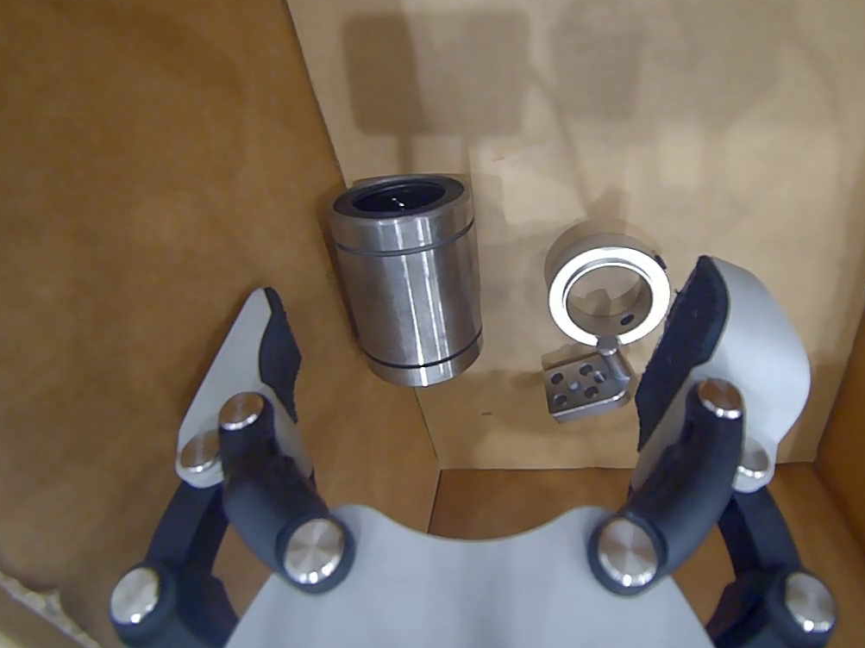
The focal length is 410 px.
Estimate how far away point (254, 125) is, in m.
0.126
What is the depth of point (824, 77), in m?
0.134
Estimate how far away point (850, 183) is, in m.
0.149
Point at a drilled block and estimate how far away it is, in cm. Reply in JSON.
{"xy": [578, 389], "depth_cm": 19.2}
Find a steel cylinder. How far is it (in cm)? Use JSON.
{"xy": [405, 278], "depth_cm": 13.4}
